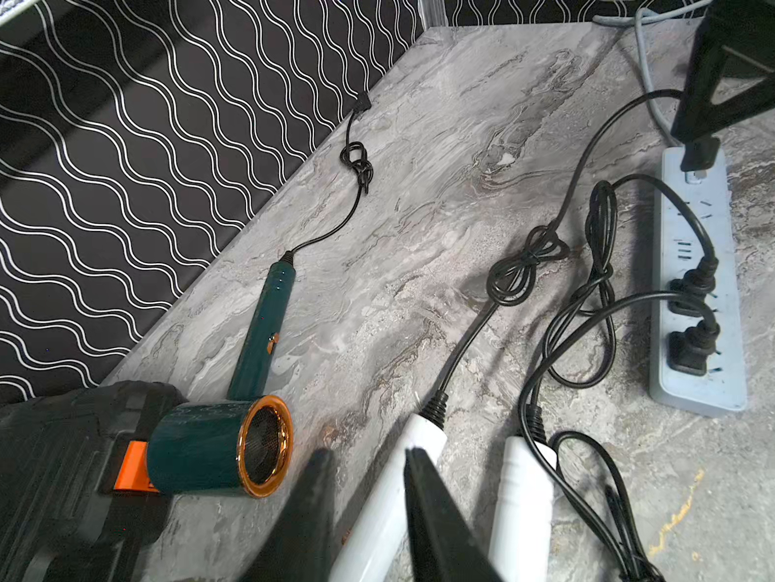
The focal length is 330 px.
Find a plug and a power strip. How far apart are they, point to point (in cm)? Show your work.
Plug: at (691, 344), depth ≈ 21.5 cm
Power strip: at (711, 396), depth ≈ 21.4 cm
Gap across the image ≈ 3.3 cm
Depth gap = 21.5 − 21.4 = 0.1 cm
Distance = √(gap across the image² + depth gap²) = √(3.3² + 0.1²) = 3.3 cm
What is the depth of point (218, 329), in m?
0.431
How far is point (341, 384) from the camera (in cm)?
33.4
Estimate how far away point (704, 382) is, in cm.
21.9
